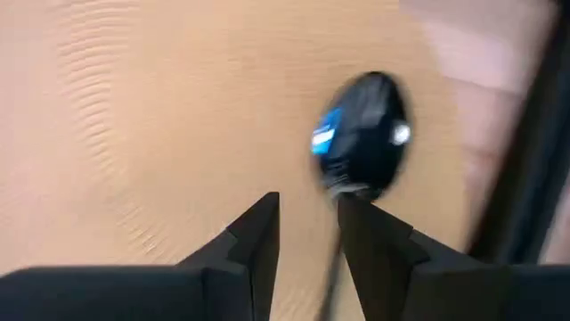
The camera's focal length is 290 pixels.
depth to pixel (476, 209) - 0.149 m
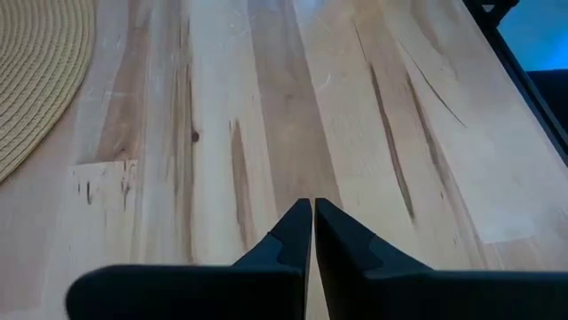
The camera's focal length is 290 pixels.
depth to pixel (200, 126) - 0.204 m
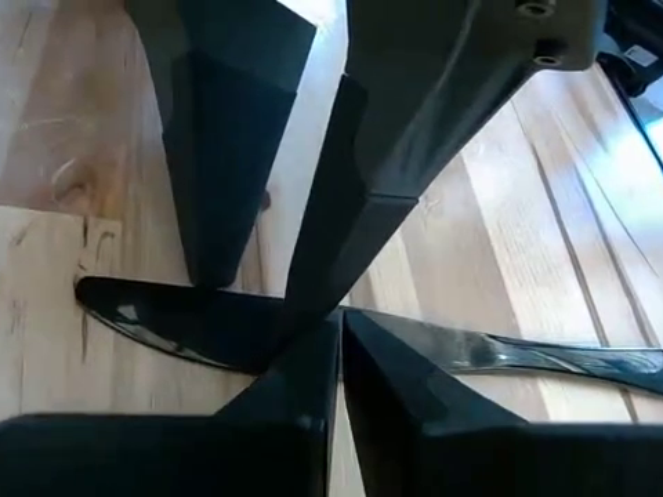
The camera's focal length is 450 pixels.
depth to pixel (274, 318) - 0.118 m
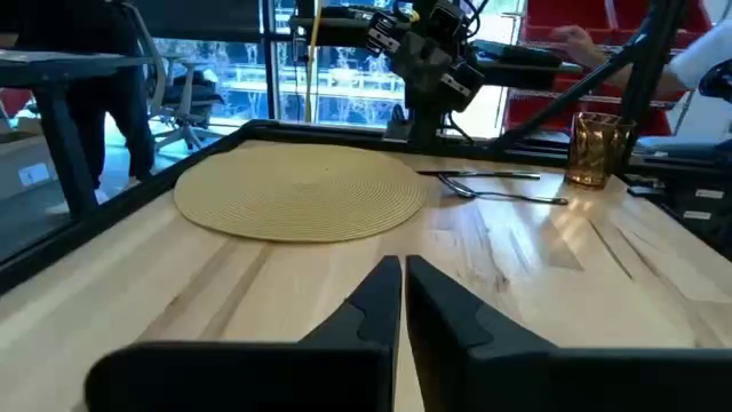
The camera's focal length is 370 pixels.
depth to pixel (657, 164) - 0.595 m
